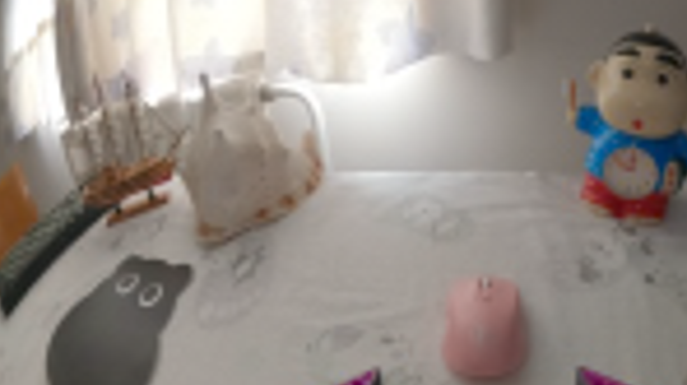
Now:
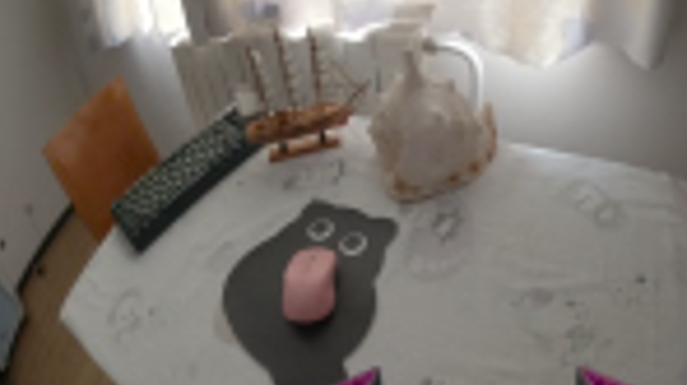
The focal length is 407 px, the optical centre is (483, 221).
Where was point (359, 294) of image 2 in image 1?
[143, 348]
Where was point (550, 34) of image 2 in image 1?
[368, 42]
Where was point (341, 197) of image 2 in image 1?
[153, 249]
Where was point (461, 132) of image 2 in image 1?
[260, 157]
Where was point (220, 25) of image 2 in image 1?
[88, 101]
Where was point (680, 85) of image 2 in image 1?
[544, 83]
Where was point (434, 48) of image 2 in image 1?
[270, 95]
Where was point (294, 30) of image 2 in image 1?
[147, 95]
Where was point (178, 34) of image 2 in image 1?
[63, 119]
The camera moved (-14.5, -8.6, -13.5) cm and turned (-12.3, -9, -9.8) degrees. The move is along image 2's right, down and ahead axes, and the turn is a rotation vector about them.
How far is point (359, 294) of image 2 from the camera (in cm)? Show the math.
Same point in image 1: (143, 348)
Lens distortion: too large to triangulate
Estimated depth ≈ 47.4 cm
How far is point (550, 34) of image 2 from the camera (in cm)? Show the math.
Same point in image 1: (368, 42)
Lens distortion: too large to triangulate
Estimated depth ≈ 63.8 cm
